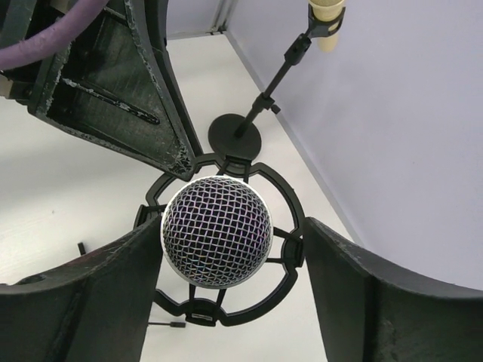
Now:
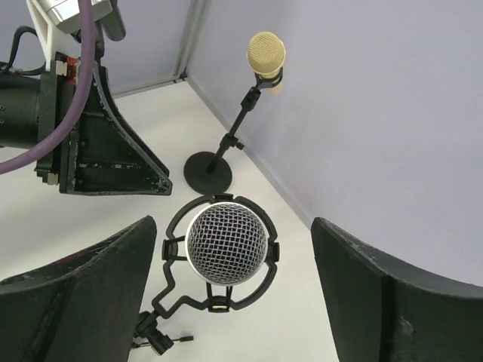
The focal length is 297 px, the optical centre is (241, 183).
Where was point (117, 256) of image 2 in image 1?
on the gripper
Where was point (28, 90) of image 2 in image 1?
moved
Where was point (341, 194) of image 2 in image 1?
[383, 182]
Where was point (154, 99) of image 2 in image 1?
[186, 49]
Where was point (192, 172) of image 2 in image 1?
[217, 134]
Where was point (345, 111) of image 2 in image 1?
[407, 82]
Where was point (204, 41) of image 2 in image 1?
out of view
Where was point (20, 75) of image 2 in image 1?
moved
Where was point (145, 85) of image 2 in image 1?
[179, 34]
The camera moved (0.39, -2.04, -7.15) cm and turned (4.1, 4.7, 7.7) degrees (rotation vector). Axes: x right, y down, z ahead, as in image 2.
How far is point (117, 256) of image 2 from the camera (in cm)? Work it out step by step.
Same point in image 1: it moves with the camera, so can't triangulate
Estimated depth ≈ 9.9 cm
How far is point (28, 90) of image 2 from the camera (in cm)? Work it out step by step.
Same point in image 1: it moved, so can't triangulate
Estimated depth ≈ 21.2 cm
